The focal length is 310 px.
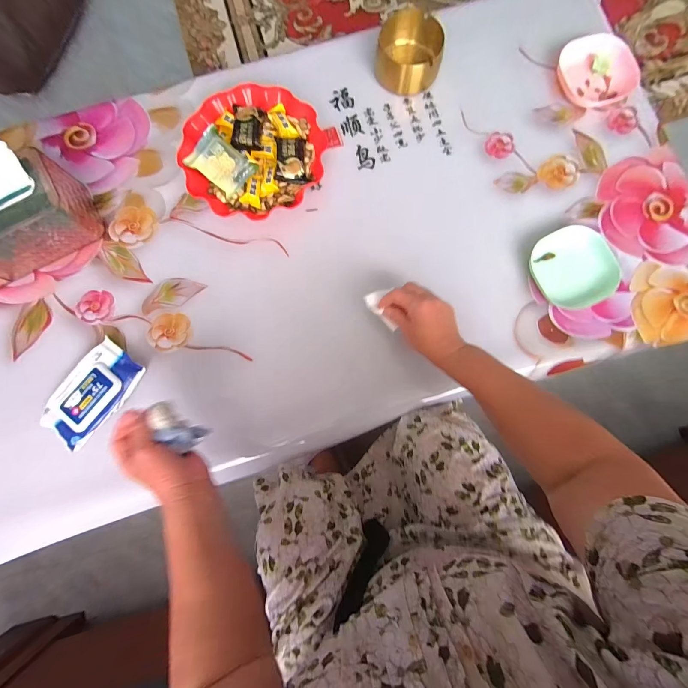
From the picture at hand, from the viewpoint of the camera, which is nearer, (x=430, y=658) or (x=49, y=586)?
(x=430, y=658)

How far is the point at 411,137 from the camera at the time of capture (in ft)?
1.800

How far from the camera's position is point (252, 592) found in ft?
1.097

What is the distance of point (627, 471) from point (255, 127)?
2.133 ft

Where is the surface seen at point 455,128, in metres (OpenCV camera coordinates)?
(0.200, -0.387, 0.551)

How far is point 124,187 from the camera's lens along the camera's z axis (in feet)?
1.760

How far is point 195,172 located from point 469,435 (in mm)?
597

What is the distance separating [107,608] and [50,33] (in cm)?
175.8

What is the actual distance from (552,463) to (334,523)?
298mm

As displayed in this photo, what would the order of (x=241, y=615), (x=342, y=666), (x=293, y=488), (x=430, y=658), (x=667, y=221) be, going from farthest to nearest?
(x=667, y=221) > (x=293, y=488) > (x=241, y=615) > (x=342, y=666) > (x=430, y=658)

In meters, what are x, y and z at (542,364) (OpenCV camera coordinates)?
(0.325, 0.034, 0.502)

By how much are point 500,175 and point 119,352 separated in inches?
27.51

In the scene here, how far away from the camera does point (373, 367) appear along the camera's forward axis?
590 mm

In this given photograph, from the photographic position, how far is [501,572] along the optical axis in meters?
0.243

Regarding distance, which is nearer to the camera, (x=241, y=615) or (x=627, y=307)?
(x=241, y=615)

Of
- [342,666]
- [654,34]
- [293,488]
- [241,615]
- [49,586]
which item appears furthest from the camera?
[654,34]

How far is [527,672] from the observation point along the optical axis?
0.170 meters

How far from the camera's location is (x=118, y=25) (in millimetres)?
1039

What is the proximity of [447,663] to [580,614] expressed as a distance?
0.107m

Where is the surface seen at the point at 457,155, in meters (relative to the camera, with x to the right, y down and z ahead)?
(0.202, -0.335, 0.544)

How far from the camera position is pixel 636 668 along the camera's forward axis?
5.87 inches

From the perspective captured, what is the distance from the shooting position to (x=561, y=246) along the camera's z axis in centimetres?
50.6

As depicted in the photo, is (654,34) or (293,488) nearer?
(293,488)
